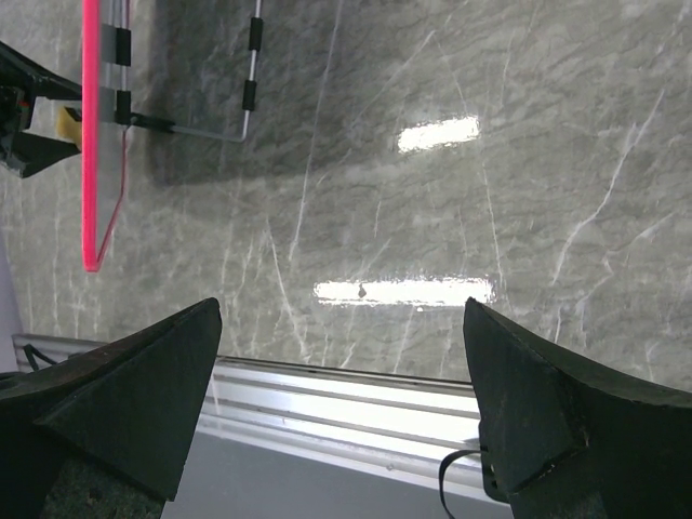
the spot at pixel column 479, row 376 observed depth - 12.8 cm.
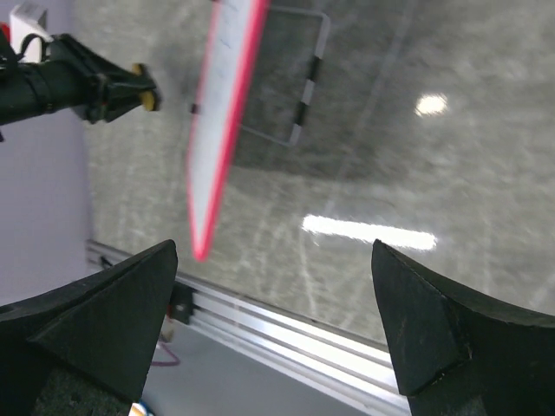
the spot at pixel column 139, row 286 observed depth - 11.1 cm.
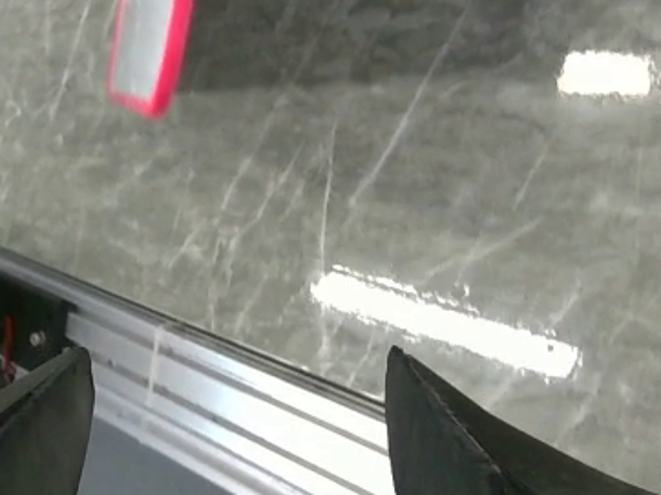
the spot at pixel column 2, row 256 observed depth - 61.1 cm.
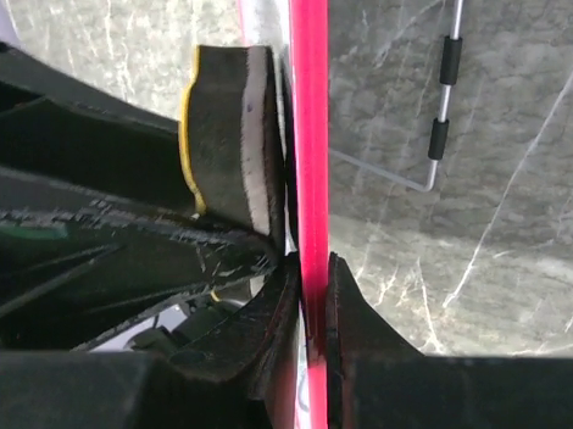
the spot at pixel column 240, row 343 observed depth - 8.2 cm.
